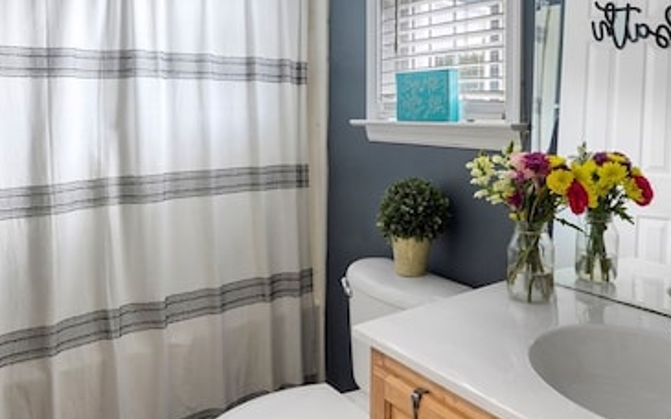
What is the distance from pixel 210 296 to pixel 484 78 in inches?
43.1

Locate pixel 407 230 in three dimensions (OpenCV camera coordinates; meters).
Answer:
(0.20, 0.06, 1.73)

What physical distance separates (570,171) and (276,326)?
4.38 feet

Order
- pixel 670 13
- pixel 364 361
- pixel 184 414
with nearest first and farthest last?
pixel 670 13 < pixel 364 361 < pixel 184 414

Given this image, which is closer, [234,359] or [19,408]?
[19,408]

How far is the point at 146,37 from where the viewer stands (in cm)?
190

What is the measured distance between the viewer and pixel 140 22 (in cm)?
189

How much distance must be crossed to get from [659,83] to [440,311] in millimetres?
620

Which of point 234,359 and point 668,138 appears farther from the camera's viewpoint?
point 234,359

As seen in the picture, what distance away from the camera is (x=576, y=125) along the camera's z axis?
1399 mm

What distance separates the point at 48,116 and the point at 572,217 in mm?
1380

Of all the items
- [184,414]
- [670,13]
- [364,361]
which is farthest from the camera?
[184,414]

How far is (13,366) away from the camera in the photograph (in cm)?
175

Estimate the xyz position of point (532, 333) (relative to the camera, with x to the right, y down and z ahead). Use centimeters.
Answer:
(35, 22, 112)

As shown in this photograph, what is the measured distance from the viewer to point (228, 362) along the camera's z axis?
7.13ft

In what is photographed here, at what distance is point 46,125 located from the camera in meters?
1.76

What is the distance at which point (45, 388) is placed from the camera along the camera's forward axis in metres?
1.81

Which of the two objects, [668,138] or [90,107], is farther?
[90,107]

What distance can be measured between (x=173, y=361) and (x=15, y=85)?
36.7 inches

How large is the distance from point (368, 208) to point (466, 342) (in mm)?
1028

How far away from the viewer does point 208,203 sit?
6.80 feet

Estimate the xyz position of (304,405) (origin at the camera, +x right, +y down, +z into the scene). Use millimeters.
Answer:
(-80, 505, 1622)

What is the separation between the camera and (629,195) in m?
1.23
